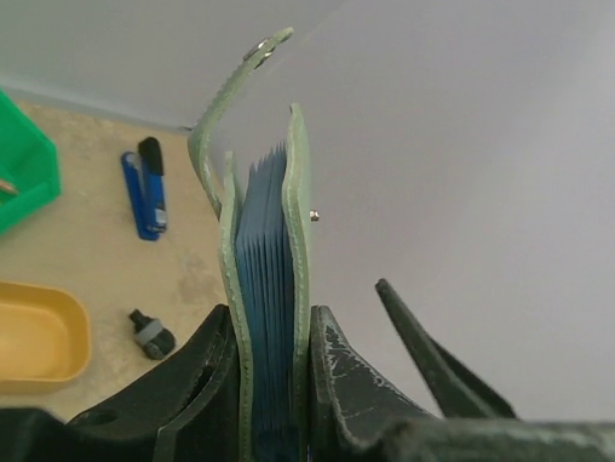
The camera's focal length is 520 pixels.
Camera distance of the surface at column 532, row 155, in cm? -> It's 66.2cm away.
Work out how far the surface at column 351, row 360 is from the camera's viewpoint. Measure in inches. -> The camera is 3.9in from the surface at column 351, row 360.
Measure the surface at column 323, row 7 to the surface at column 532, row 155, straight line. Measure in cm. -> Estimated: 40.5cm.
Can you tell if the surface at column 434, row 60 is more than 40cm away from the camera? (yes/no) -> Yes.
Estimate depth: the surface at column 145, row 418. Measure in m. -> I'd say 0.069m.
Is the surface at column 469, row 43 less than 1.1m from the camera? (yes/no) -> Yes.
